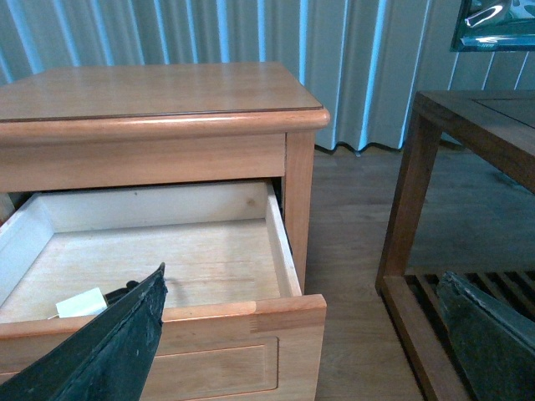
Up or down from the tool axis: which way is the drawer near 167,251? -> Down
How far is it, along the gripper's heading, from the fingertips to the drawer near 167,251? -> 30.1 centimeters
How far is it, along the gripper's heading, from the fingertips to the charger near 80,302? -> 18.6 centimeters
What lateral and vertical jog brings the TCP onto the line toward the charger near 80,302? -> Left by 21.7 centimeters and down by 20.9 centimeters
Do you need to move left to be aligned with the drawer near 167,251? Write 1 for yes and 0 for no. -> 1
